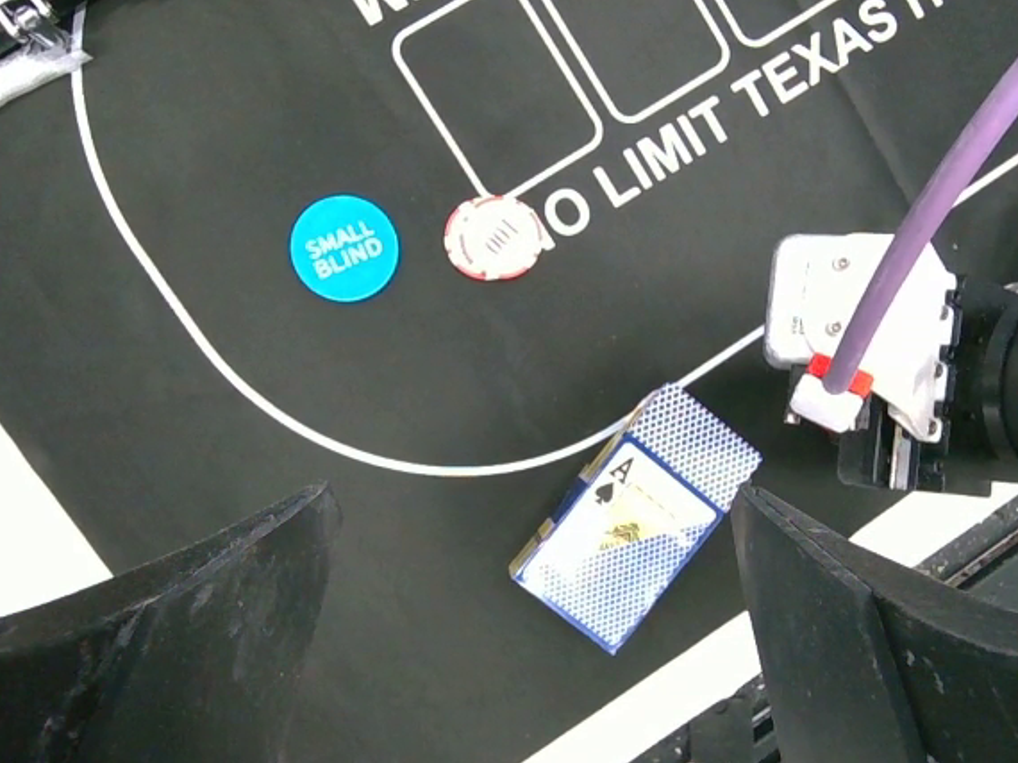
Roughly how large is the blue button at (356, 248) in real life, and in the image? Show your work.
Actual size ≈ 5.1 cm
Opposite edges: (290, 248), (399, 248)
Apparent size = 399 - 290 = 109 px
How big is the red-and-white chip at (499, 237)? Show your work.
Actual size ≈ 5.0 cm
Opposite edges: (445, 237), (547, 237)
Apparent size = 547 - 445 = 102 px
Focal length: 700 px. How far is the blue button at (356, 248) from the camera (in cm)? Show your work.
Distance from the camera = focal length · actual size / apparent size = 700 · 5.1 / 109 = 32.8 cm
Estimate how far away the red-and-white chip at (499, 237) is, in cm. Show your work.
Distance from the camera = focal length · actual size / apparent size = 700 · 5.0 / 102 = 34.3 cm
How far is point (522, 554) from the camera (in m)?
0.347
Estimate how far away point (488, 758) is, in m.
0.360
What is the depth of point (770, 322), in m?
0.214
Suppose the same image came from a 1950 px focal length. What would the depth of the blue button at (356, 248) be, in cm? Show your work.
Distance from the camera = focal length · actual size / apparent size = 1950 · 5.1 / 109 = 91.2 cm
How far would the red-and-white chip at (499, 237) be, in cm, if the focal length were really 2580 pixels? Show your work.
Distance from the camera = focal length · actual size / apparent size = 2580 · 5.0 / 102 = 126.5 cm
